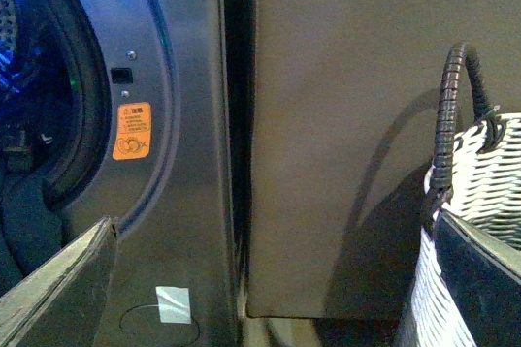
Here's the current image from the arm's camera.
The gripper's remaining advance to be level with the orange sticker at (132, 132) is 21.8 centimeters.
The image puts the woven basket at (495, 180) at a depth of 32.2 centimeters.
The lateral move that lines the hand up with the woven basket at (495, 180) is 21.1 centimeters right.
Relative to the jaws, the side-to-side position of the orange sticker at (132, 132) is 9.8 centimeters left.
